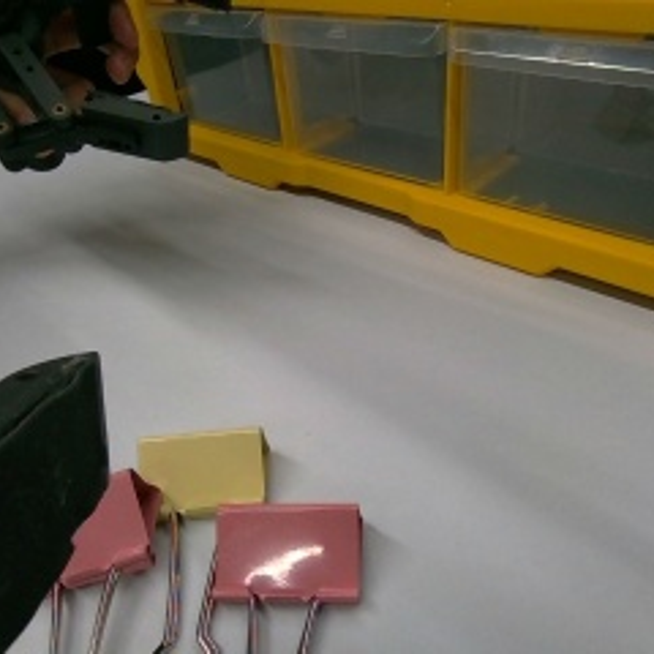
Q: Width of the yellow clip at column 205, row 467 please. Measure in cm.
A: 2.6 cm.
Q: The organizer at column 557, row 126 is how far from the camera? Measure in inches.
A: 10.0 in.
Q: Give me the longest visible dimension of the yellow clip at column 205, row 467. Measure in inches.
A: 1.5 in.
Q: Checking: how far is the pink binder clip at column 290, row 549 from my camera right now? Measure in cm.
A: 16.8 cm.
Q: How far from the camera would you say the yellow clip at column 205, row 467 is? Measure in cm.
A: 19.2 cm.
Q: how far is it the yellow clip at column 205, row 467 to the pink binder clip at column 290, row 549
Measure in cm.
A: 4.2 cm.
